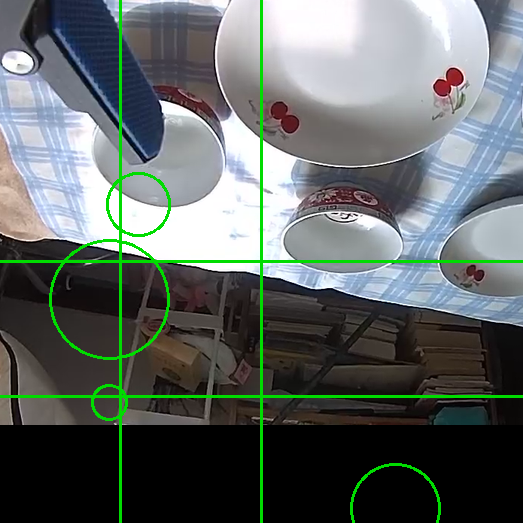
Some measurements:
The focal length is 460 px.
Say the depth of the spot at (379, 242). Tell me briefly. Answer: Approximately 45.1cm.
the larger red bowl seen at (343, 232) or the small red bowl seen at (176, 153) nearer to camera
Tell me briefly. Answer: The small red bowl, by the look of it.
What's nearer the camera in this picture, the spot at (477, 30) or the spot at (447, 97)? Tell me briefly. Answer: The spot at (477, 30), it seems.
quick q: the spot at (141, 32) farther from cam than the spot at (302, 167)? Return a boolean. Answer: False
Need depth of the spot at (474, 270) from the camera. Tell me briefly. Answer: Estimated at 49.4cm.
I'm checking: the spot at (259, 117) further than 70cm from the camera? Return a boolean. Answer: False
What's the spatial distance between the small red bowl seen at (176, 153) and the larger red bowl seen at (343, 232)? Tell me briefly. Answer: Looks like 18.7cm.
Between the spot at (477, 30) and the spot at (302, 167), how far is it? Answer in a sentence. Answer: The distance is about 19.6cm.
